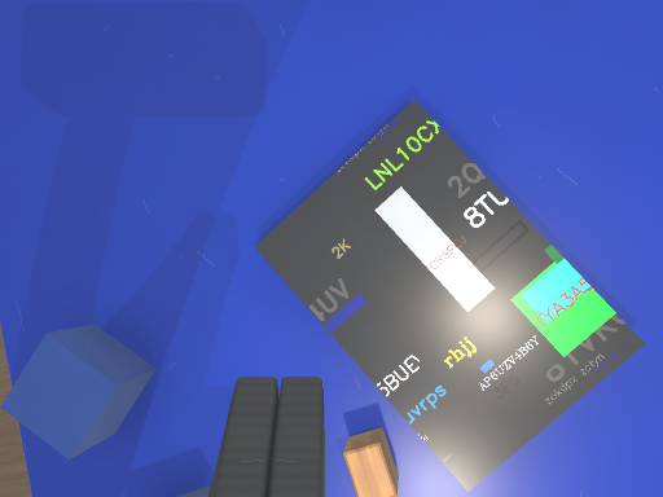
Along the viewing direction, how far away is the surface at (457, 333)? Looks like 350 mm.
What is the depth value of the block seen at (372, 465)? I'd estimate 341 mm.
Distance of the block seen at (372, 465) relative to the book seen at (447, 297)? Close to 107 mm.
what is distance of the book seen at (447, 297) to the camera Estimated at 351 mm.
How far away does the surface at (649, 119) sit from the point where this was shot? 357 mm.
